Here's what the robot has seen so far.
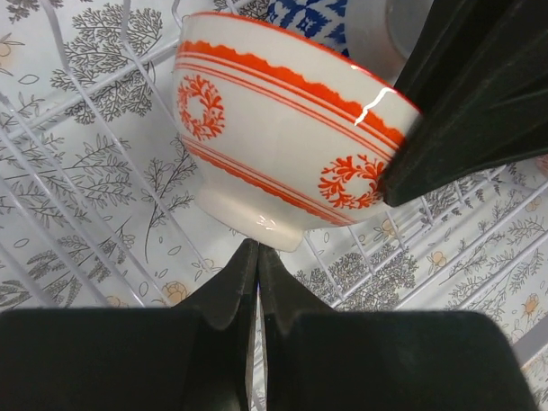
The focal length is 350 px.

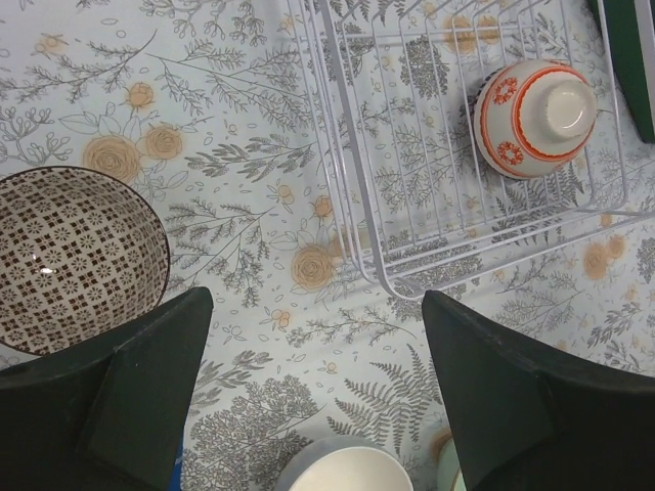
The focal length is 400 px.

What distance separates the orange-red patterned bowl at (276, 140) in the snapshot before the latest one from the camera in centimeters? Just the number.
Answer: 10.2
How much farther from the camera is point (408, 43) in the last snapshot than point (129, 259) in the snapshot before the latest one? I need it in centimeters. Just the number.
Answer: 18.1
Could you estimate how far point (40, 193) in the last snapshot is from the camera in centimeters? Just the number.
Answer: 25.3
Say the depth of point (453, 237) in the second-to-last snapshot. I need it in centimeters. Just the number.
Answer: 29.7
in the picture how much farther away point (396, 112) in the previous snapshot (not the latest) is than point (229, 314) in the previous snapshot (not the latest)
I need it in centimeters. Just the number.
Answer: 2.7
